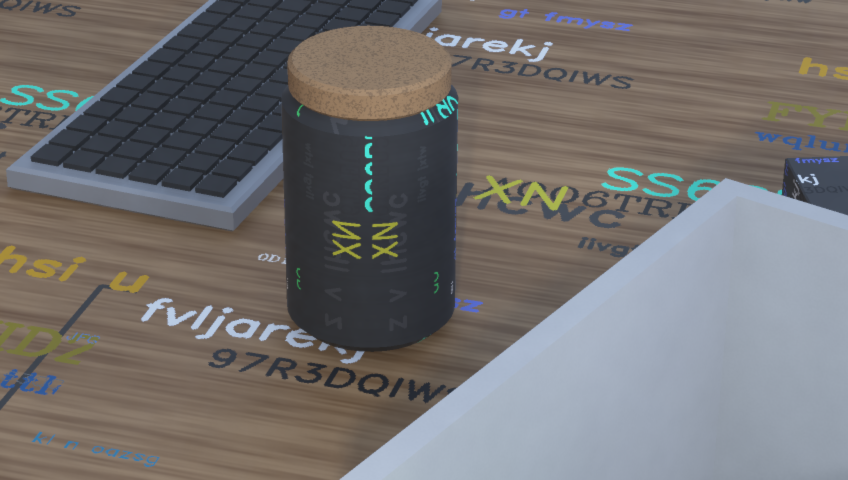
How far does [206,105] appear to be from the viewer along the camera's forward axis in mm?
1200

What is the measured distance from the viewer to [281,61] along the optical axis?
49.28 inches

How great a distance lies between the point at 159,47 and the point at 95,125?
112mm

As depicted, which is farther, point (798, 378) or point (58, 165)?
point (58, 165)

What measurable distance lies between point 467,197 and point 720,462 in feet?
1.106

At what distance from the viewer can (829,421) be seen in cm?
80.0

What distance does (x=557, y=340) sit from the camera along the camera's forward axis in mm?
698

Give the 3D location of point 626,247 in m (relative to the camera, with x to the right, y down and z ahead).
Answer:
(0.101, 0.004, 1.099)

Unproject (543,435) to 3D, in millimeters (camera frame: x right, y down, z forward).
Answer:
(39, 63, 710)

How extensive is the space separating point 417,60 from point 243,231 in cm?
18.0

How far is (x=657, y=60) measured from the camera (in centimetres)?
129.7

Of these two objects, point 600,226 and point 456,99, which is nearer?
point 456,99

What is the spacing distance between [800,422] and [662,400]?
6.1 cm

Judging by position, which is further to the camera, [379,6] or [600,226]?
[379,6]

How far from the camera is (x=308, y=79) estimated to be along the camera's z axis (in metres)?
0.956

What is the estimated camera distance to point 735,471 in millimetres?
836

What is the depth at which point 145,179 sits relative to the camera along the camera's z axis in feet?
3.691
